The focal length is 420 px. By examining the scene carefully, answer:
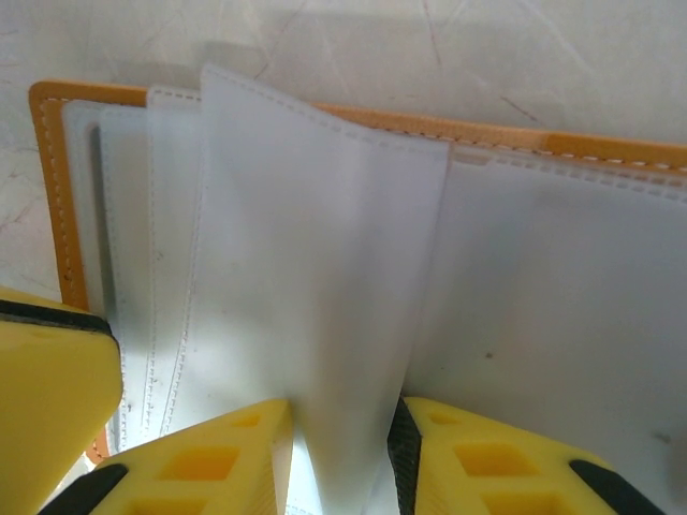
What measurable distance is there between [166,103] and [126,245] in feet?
0.103

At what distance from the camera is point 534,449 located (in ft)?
0.216

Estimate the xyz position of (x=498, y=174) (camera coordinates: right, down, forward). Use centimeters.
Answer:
(2.6, -1.4, 6.8)

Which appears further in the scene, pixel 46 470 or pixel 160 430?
pixel 160 430

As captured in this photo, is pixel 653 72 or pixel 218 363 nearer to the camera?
pixel 653 72

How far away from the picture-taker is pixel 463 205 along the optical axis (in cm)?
7.0

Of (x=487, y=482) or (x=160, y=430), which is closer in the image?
(x=487, y=482)

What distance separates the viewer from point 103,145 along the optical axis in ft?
0.275

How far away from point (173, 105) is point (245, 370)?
54mm

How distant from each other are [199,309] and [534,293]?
0.210 feet

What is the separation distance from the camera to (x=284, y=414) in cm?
8.4

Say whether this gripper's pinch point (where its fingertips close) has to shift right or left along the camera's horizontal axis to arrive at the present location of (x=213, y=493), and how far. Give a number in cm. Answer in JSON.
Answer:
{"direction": "left", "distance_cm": 1.8}

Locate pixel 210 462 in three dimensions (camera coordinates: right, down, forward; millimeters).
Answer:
(-21, 34, 71)

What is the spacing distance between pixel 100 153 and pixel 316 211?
4.9cm

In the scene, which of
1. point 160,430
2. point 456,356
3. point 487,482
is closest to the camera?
point 487,482

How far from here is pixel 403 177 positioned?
0.069 meters

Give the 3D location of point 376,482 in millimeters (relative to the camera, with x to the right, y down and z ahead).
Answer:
(8, 48, 89)

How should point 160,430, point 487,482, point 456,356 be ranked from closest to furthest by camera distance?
point 487,482
point 456,356
point 160,430

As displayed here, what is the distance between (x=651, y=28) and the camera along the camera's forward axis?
0.200 feet

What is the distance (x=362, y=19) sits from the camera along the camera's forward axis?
0.072 meters

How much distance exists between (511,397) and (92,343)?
8.0 cm

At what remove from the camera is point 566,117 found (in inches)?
2.65

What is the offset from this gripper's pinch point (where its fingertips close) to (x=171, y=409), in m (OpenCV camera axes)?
(-0.041, 0.000, 0.005)

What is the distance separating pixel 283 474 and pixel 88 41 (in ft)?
0.327

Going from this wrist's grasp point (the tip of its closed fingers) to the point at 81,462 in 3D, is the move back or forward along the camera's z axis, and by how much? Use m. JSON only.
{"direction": "forward", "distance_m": 0.041}

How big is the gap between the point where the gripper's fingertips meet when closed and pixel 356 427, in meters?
0.010

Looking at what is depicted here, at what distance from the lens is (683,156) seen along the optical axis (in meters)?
0.061
